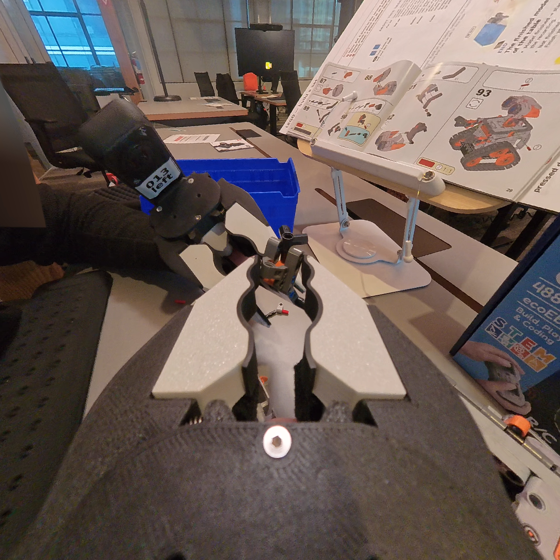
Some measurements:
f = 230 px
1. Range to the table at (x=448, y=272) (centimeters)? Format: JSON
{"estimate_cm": 40.5}
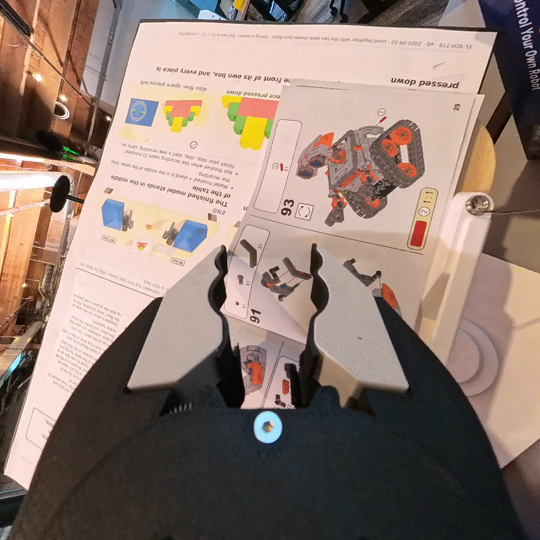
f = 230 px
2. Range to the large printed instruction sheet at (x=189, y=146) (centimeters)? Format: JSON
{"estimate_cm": 18.8}
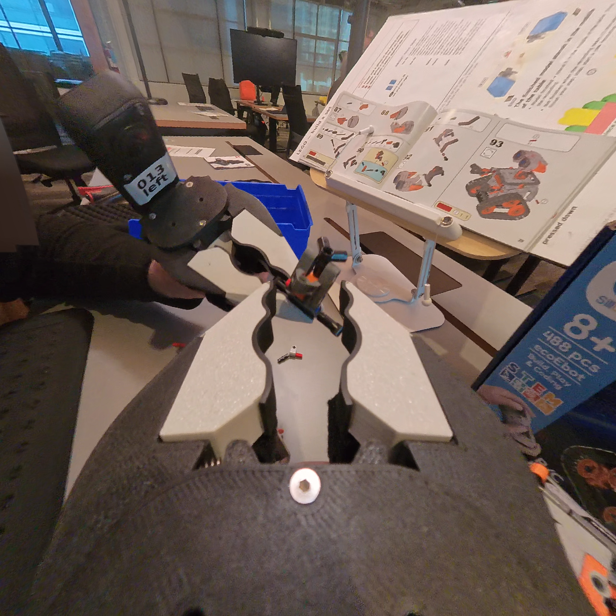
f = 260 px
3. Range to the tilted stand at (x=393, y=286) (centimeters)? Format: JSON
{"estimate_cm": 47.4}
